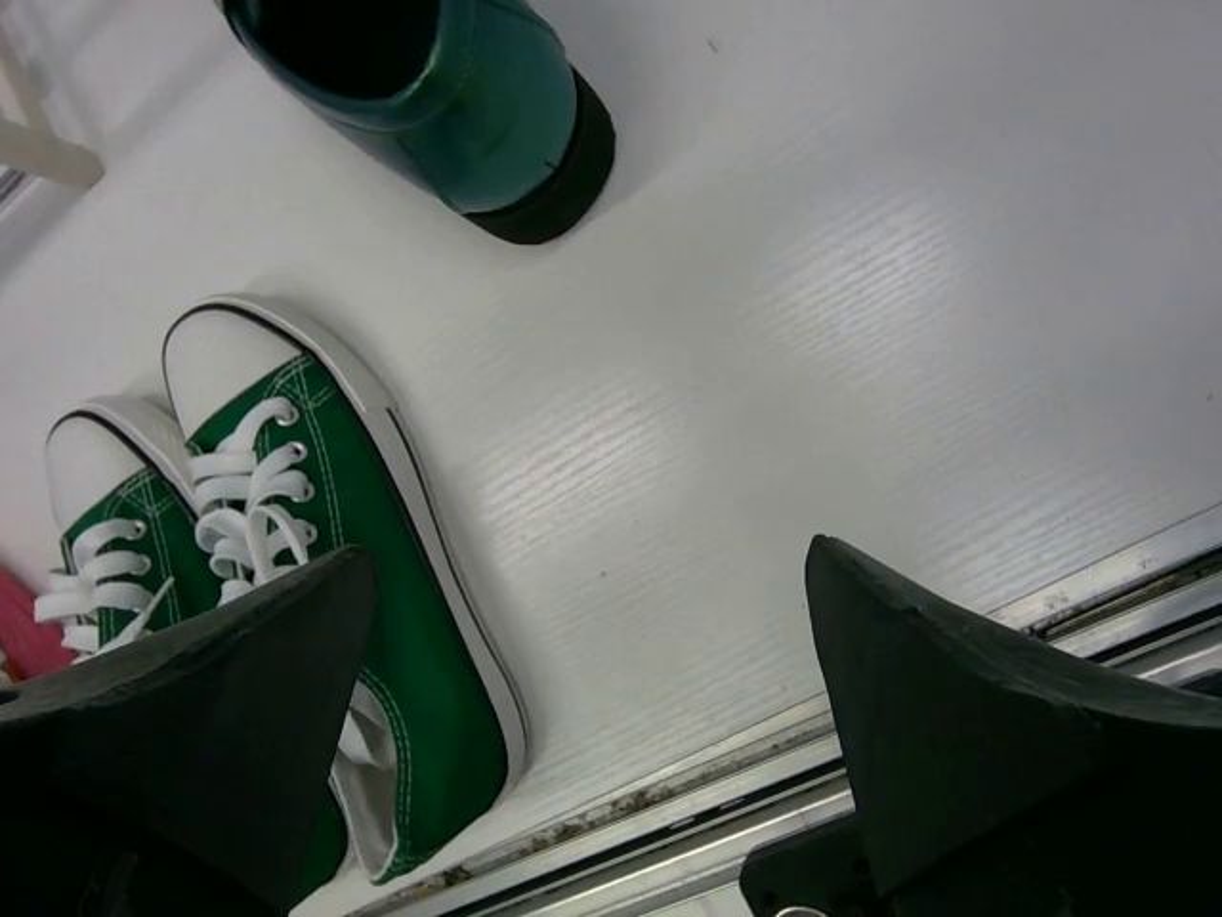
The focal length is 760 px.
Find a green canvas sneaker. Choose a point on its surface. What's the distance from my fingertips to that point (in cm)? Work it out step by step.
Where the fingertips would meet: pixel (588, 561), depth ≈ 14.9 cm
Green canvas sneaker: pixel (302, 467), depth ≈ 31.1 cm
Forward = object depth - fingertip depth = 31.1 - 14.9 = 16.2 cm
Right of the fingertips ≈ -12.4 cm
Down from the fingertips ≈ -1.8 cm
Distance = √(forward² + right² + down²) = √(16.2² + (-12.4)² + (-1.8)²) = 20.5 cm
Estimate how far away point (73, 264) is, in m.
0.402
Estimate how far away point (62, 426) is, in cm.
35.9
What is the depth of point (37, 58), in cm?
40.2
